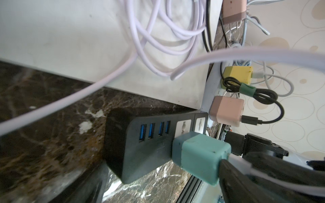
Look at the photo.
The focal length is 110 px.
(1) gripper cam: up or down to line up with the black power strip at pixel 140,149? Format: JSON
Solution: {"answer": "up"}
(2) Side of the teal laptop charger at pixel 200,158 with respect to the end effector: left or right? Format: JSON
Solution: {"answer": "right"}
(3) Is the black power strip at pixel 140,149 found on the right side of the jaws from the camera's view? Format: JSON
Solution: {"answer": false}
